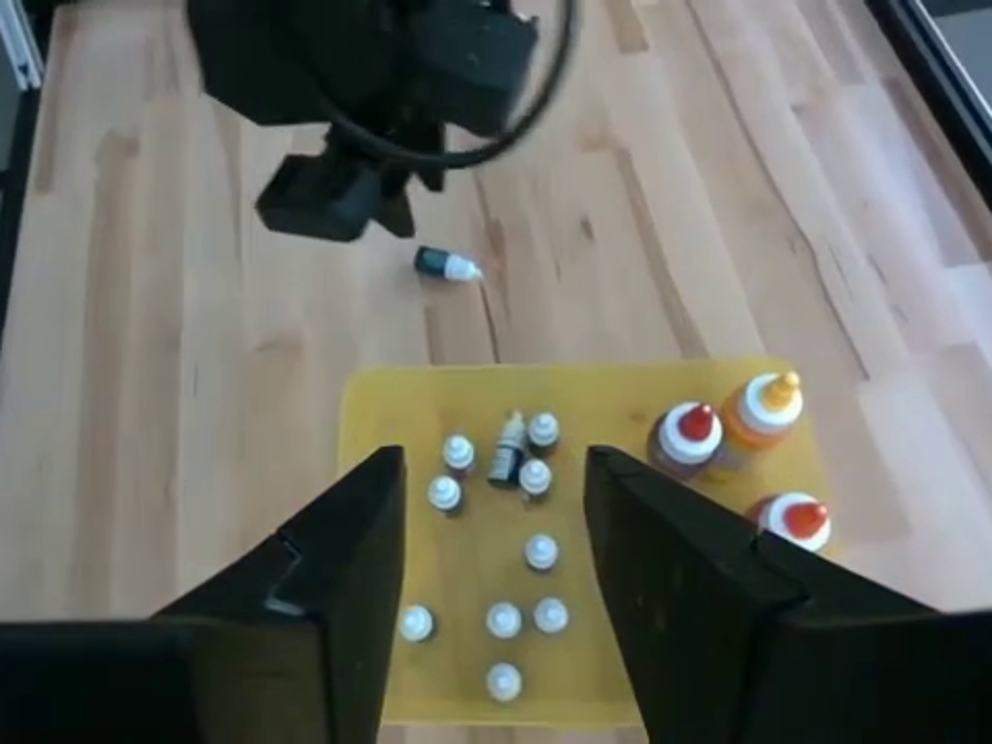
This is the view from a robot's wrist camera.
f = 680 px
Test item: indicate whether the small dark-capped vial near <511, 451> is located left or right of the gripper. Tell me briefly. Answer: Should be right.
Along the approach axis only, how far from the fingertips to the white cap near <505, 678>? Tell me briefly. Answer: About 0.167 m, forward only.
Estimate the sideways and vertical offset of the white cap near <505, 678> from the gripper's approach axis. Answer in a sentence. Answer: Move the gripper 0.020 m right and 0.211 m down.
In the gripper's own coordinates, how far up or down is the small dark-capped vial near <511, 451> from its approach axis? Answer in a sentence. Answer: The gripper should go 0.136 m down.
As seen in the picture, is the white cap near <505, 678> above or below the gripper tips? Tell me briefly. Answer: In the picture, the white cap near <505, 678> is below the gripper tips.
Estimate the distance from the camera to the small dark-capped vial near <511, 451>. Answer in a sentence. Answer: That's 0.409 m.
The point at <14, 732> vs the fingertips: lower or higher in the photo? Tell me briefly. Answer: In the photo, the point at <14, 732> appears lower than the fingertips.
